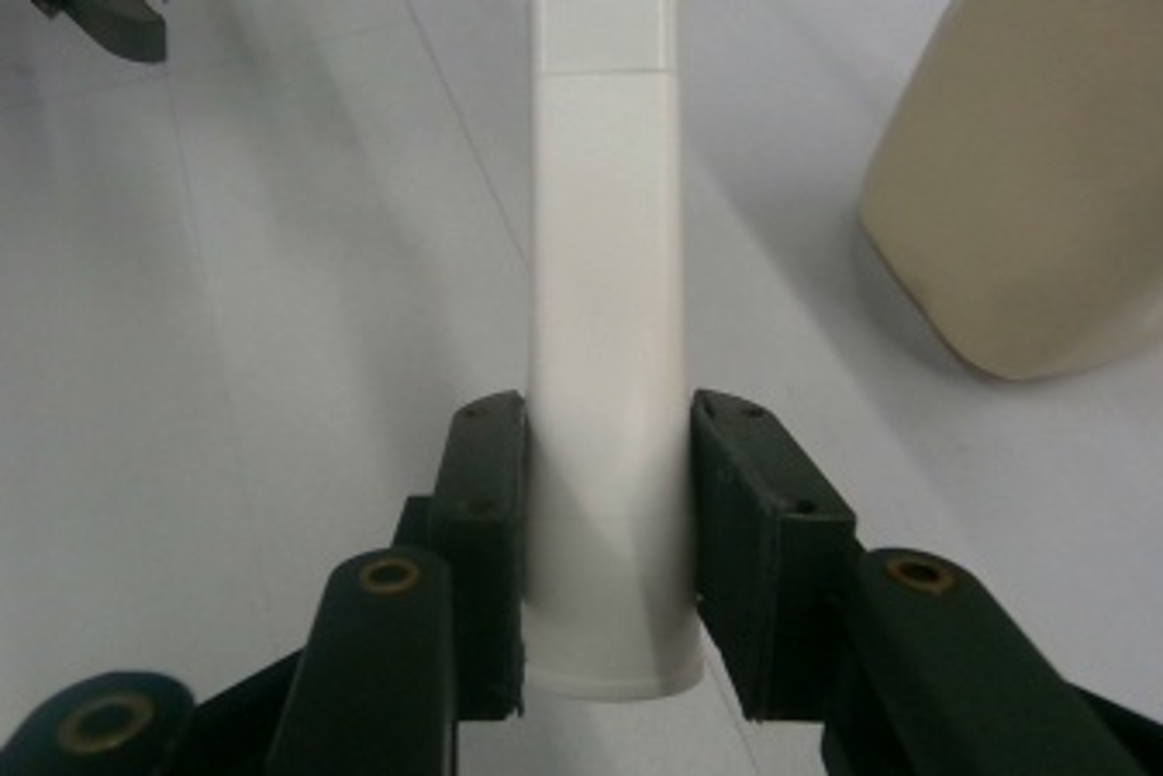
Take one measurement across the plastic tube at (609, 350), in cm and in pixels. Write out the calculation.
True size: about 1.7 cm
Edges: (533, 350), (685, 350)
Apparent size = 685 - 533 = 152 px
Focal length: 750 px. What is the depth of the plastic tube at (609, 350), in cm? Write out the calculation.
Depth = focal length * true size / apparent size = 750 * 1.7 / 152 = 8.4 cm
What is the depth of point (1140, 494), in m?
0.19
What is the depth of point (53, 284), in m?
0.22
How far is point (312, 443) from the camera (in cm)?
19.6
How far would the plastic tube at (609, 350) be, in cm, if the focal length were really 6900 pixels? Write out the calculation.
Depth = focal length * true size / apparent size = 6900 * 1.7 / 152 = 77.2 cm
